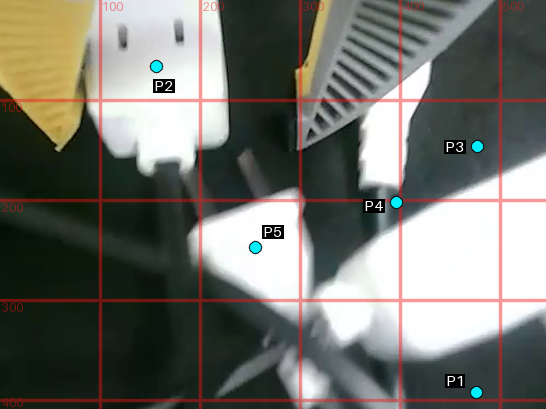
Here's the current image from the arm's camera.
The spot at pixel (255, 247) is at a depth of 9.4 centimeters.
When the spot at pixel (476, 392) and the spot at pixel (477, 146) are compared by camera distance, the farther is the spot at pixel (477, 146).
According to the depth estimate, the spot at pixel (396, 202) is 10.8 centimeters from the camera.
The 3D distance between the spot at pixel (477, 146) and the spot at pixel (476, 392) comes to 5.4 centimeters.
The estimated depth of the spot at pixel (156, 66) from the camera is 10.4 centimeters.
